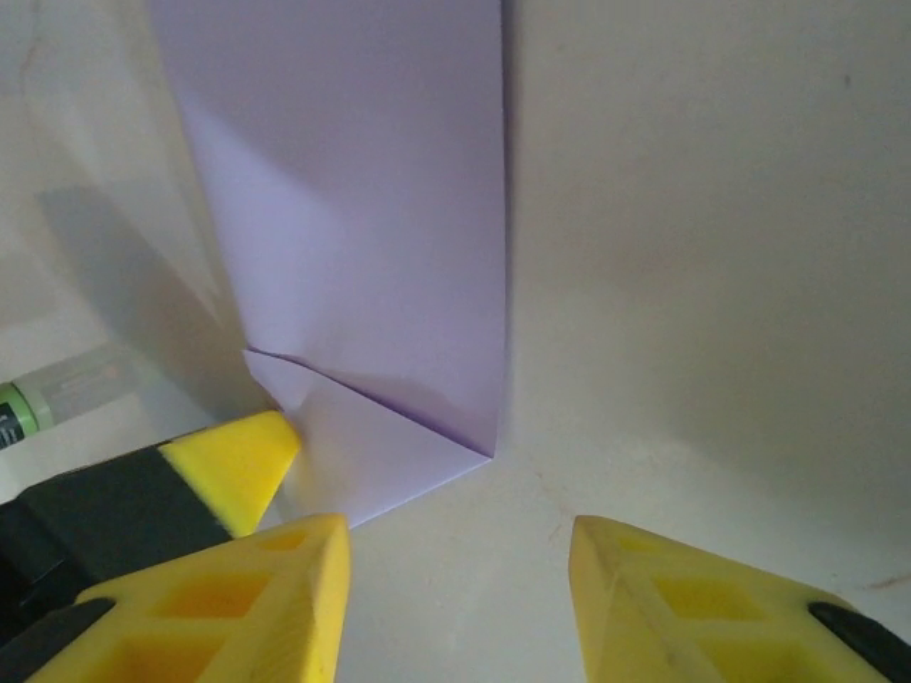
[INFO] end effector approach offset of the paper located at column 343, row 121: 6.0 centimetres
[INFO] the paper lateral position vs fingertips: left by 2.6 centimetres
